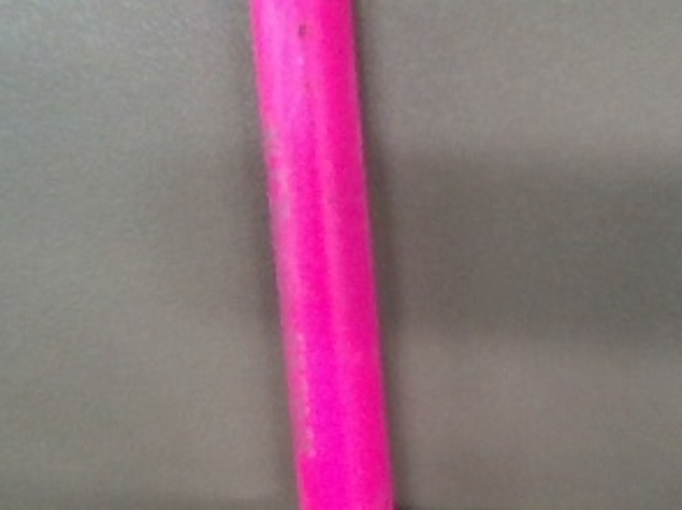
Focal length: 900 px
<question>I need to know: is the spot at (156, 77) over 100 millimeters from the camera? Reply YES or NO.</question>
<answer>YES</answer>
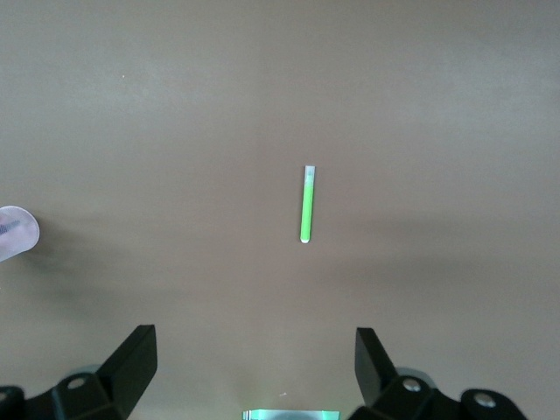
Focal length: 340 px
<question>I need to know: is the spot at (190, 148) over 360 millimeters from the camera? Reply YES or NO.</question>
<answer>YES</answer>
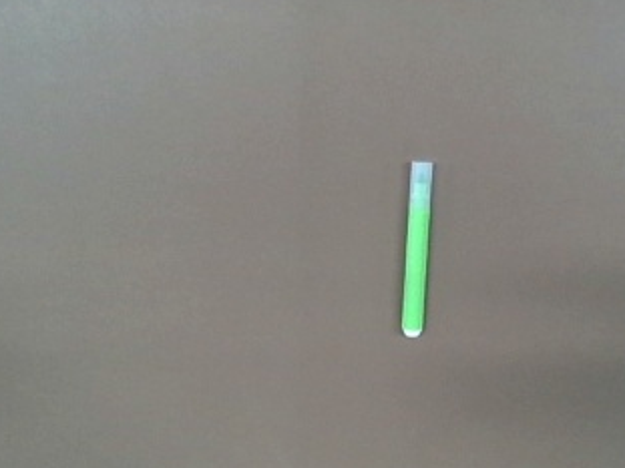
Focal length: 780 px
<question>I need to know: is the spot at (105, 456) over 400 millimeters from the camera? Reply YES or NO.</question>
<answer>YES</answer>
